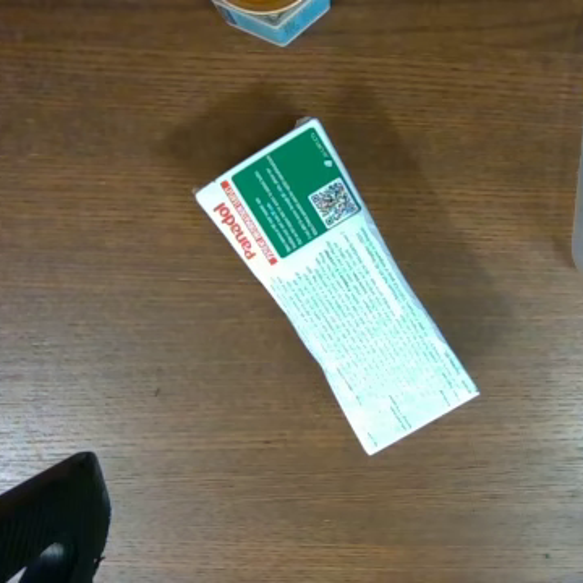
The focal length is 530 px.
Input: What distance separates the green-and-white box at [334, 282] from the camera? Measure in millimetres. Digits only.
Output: 191
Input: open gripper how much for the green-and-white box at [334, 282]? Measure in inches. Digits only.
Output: 1.7
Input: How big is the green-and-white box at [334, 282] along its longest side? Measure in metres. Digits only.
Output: 0.119
